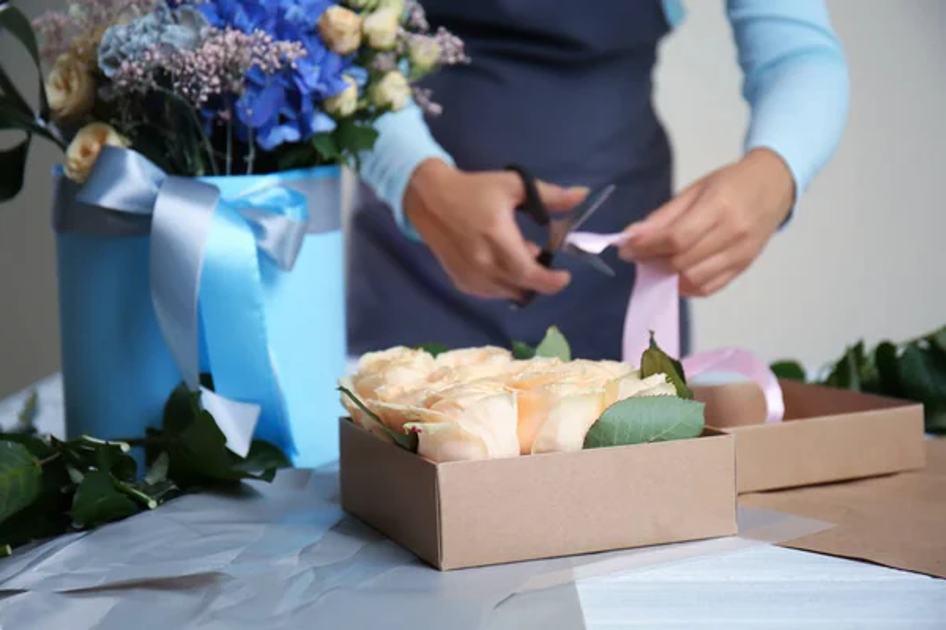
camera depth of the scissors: 1.259m
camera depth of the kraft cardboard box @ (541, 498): 0.894m
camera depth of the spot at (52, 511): 1.000m
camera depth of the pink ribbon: 1.219m
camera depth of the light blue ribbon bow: 1.087m
